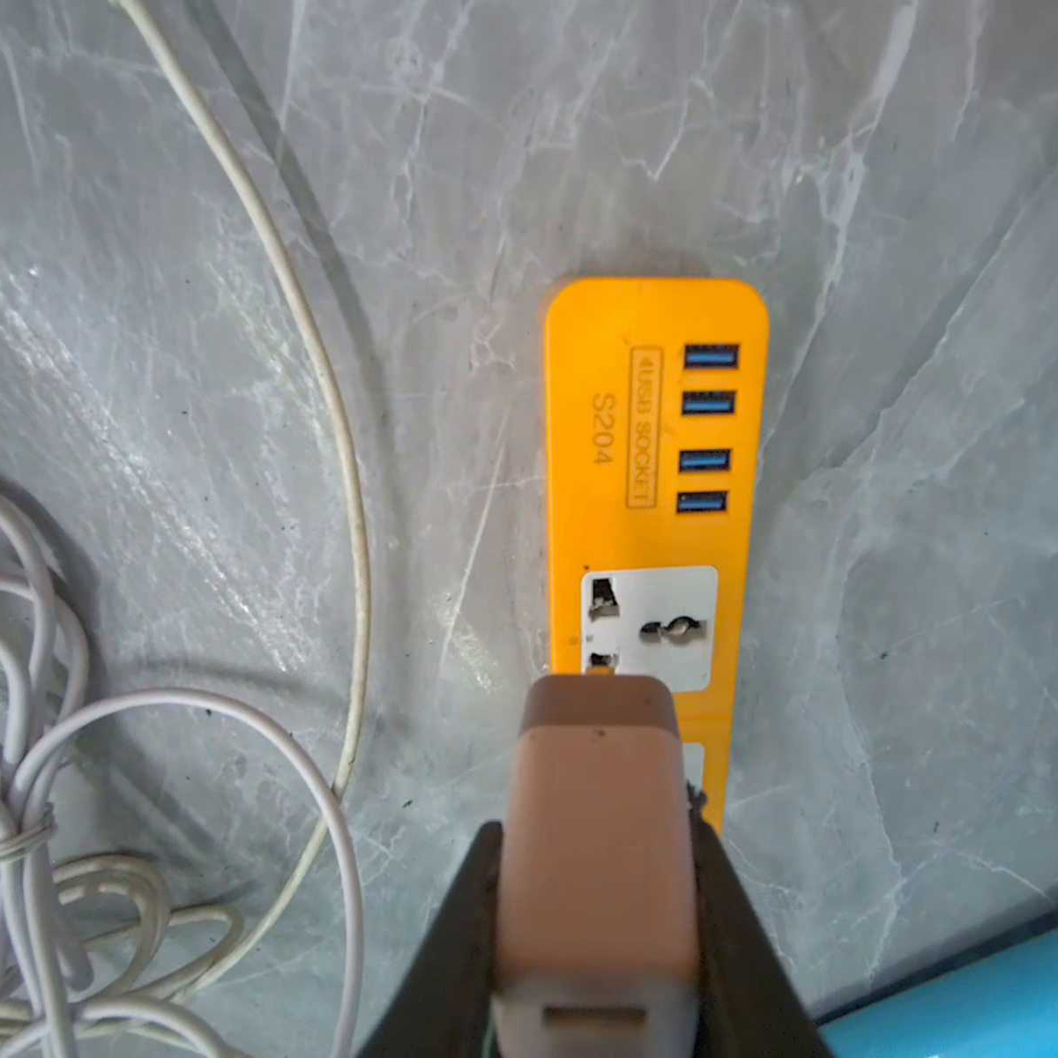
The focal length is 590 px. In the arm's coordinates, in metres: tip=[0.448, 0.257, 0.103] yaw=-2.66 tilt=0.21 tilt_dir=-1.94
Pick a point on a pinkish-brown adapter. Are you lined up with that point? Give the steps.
Pinkish-brown adapter: at (594, 805)
Going straight down, the gripper lands at: (601, 854)
Offset right in the image ≈ -0.002 m
Offset up in the image ≈ 0.014 m
Image right, in the arm's axes = (cos(yaw), sin(yaw)) = (cos(-2.66), sin(-2.66)) = (-0.886, -0.463)
Image up, in the arm's axes = (-sin(yaw), cos(yaw)) = (0.463, -0.886)
Move = offset right * image right + offset up * image up = -0.002 * (-0.886, -0.463) + 0.014 * (0.463, -0.886) = (0.008, -0.011) m
Target = tip + move = (0.448, 0.257) + (0.008, -0.011) = (0.456, 0.246) m
Length of the move = sqrt(0.008^2 + (-0.011)^2) = 0.014 m
Lined up (within 0.02 m)? 0.014 < 0.02, so yes
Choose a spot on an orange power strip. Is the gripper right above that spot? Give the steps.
Orange power strip: at (621, 412)
Going straight down, the gripper lands at: (601, 854)
Offset right in the image ≈ 0.013 m
Offset up in the image ≈ 0.057 m
Image right, in the arm's axes = (cos(yaw), sin(yaw)) = (cos(-2.66), sin(-2.66)) = (-0.886, -0.463)
Image up, in the arm's axes = (-sin(yaw), cos(yaw)) = (0.463, -0.886)
Move = offset right * image right + offset up * image up = 0.013 * (-0.886, -0.463) + 0.057 * (0.463, -0.886) = (0.015, -0.057) m
Target = tip + move = (0.448, 0.257) + (0.015, -0.057) = (0.463, 0.200) m
Length of the move = sqrt(0.015^2 + (-0.057)^2) = 0.059 m
Lined up (within 0.02 m)? 0.059 >= 0.02, so no
